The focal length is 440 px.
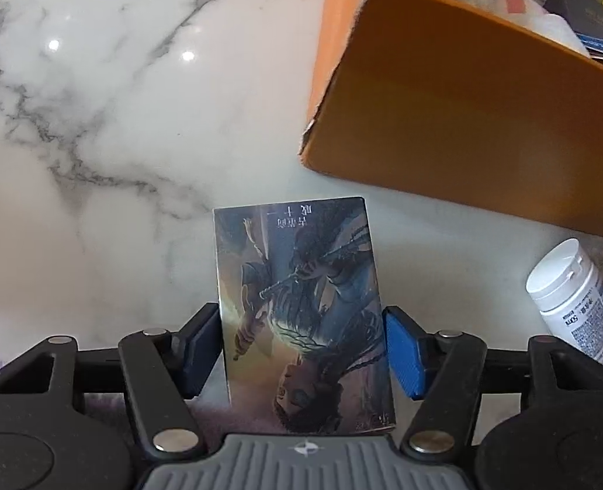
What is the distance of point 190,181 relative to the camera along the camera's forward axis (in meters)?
0.195

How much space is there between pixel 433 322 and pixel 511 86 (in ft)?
0.372

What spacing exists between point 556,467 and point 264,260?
10.9 cm

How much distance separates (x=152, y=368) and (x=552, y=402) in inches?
3.05

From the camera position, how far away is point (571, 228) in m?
0.221

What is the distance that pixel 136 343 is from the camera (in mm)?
96

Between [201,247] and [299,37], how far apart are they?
0.132m

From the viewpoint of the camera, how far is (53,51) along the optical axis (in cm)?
20.1

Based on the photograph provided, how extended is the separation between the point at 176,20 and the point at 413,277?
0.625ft

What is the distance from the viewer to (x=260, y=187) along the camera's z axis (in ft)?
0.655

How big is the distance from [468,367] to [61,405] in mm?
80

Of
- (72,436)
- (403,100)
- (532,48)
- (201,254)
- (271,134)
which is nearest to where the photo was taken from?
(72,436)

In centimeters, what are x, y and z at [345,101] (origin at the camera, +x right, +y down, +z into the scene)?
(1.6, -5.0, 14.8)

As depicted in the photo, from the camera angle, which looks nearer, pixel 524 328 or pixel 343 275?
pixel 343 275

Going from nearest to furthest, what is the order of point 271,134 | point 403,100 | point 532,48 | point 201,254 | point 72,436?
1. point 72,436
2. point 532,48
3. point 403,100
4. point 201,254
5. point 271,134

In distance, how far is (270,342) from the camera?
0.137 meters

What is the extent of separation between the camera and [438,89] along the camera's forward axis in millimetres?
132

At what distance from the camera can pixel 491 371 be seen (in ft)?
0.305

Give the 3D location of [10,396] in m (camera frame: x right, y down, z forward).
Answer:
(-0.054, 0.030, 0.065)

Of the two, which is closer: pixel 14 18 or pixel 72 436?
pixel 72 436

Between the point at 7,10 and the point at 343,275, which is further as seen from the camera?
the point at 7,10

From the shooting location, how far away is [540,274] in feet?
0.644

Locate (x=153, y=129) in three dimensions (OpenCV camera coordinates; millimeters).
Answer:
(-72, -55, 199)
